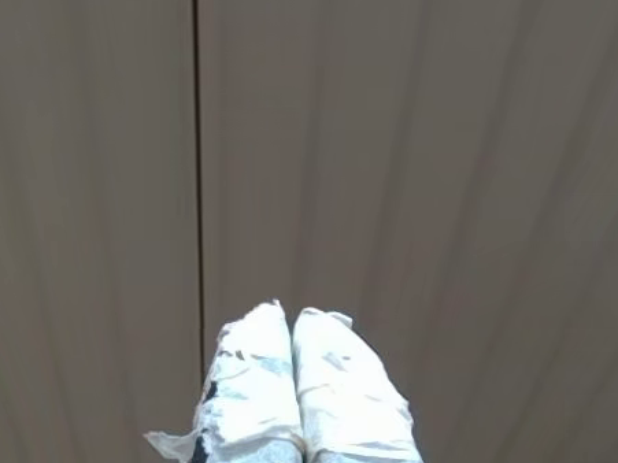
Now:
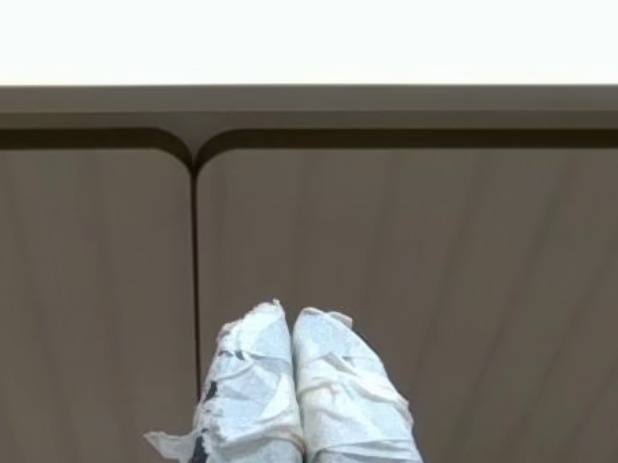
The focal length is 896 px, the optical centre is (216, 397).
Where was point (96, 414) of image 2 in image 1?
[41, 78]
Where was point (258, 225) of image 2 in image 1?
out of view
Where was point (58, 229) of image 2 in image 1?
out of view
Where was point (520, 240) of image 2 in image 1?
out of view
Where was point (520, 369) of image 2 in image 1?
out of view
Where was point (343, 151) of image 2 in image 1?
out of view
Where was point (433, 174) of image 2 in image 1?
out of view
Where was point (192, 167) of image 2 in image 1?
out of view
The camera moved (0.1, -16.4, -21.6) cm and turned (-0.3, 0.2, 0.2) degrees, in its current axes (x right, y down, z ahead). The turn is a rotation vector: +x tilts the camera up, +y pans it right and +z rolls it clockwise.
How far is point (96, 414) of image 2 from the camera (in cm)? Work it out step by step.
Match in image 1: (41, 78)
Lens distortion: small
Without the rotation = (41, 78) rotated by (0.3, -0.2, -0.2) degrees = (36, 73)
Disparity in y = 73 - 414 = -341 px
Pixels from centre = 73 - 397 = -324 px
Depth = (focal length · move down - pixels from centre · move ahead) / disparity = (896 · (-16.4) - (-324) · (-21.6)) / (-341) = (-14694.4 - 6998.4) / (-341) = -21692.8 / (-341) = 63.6 cm
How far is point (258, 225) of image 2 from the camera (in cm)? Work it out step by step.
Match in image 1: out of view, so can't triangulate
Depth by eye ≈ 47.7 cm
